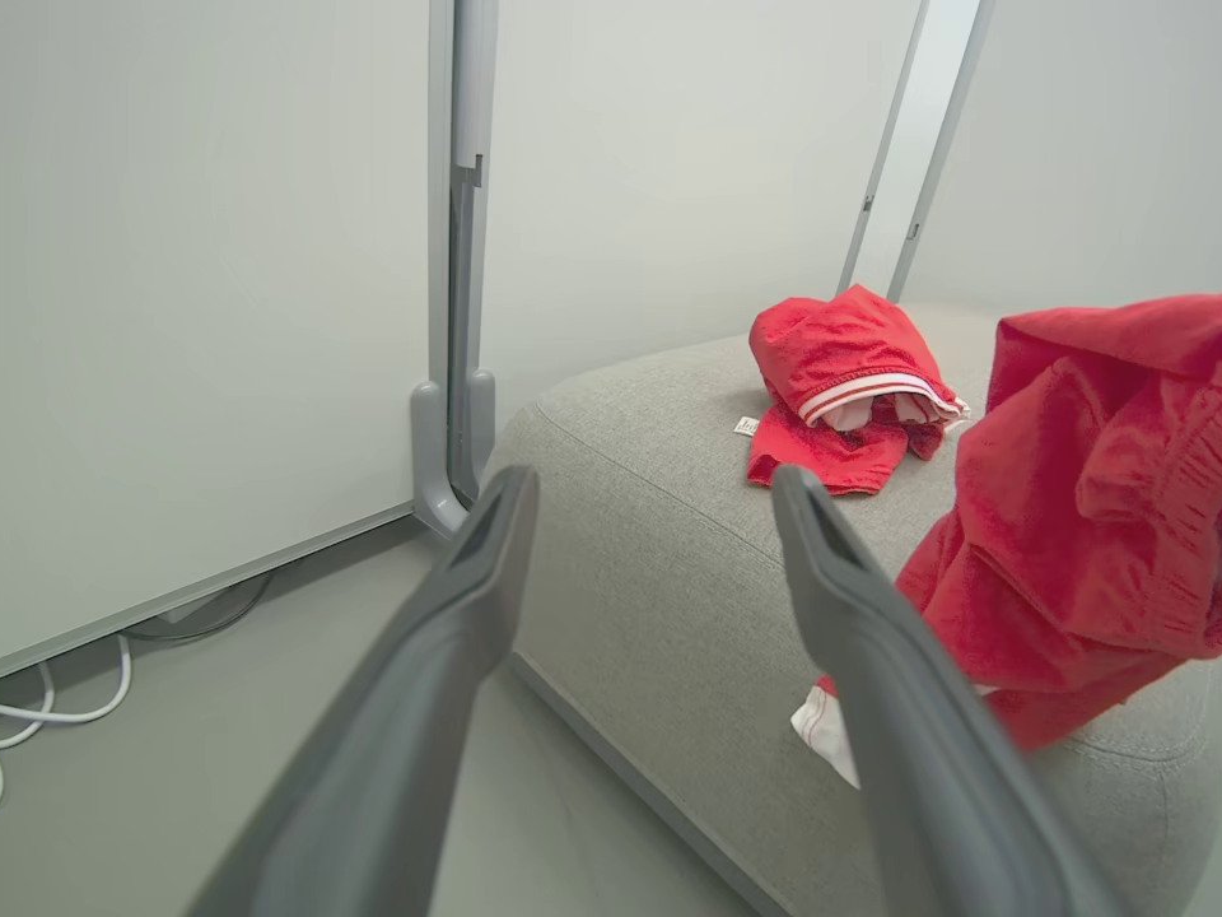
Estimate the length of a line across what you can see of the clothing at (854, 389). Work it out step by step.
Actual size ≈ 13.3 cm
Opposite edges: (768, 388), (952, 392)
Size in pixels = √((952 − 768)² + (392 − 388)²) = 184 px
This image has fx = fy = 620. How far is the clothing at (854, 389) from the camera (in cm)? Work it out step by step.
Distance from the camera = focal length × actual size ÷ size in pixels = 620 × 13.3 ÷ 184 = 44.8 cm
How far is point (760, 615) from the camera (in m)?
0.380
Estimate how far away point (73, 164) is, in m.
0.432
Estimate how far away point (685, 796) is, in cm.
45.0
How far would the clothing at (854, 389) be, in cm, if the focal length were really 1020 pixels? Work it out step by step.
Distance from the camera = focal length × actual size ÷ size in pixels = 1020 × 13.3 ÷ 184 = 73.7 cm
